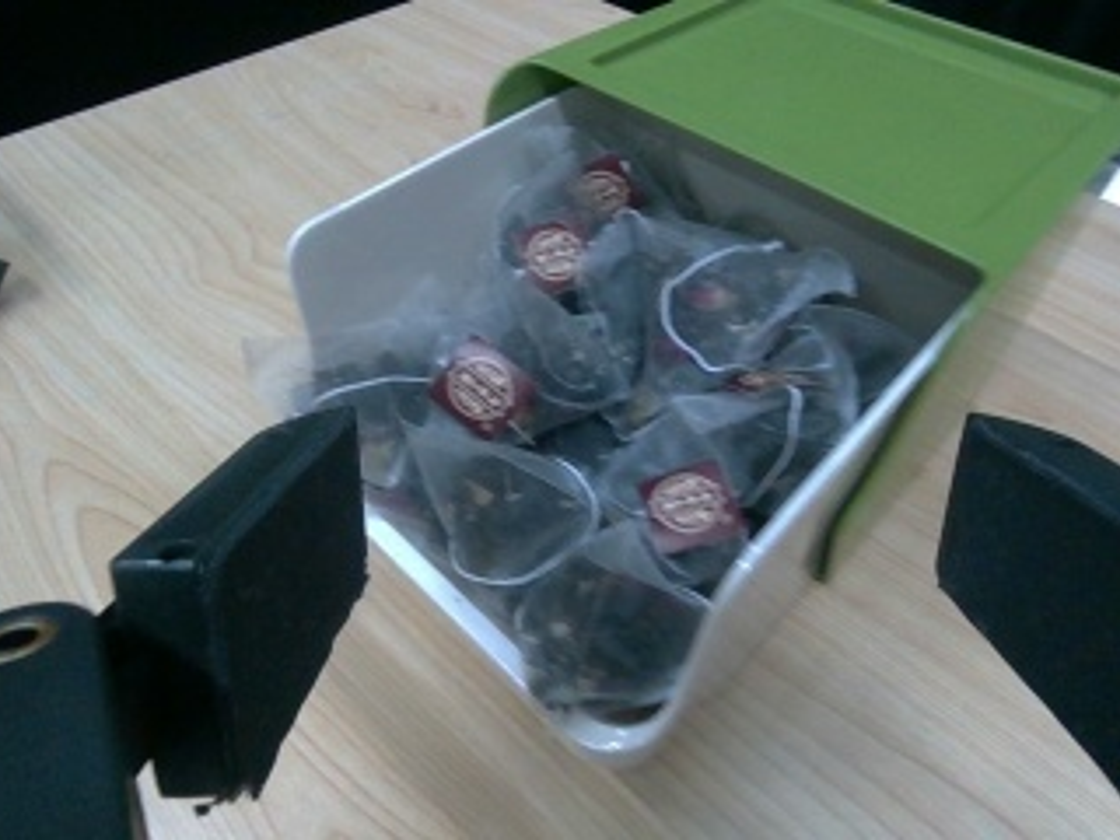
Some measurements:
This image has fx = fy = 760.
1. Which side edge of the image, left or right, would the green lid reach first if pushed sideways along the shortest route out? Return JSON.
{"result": "right"}
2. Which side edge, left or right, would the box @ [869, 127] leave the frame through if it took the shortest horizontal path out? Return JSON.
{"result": "right"}
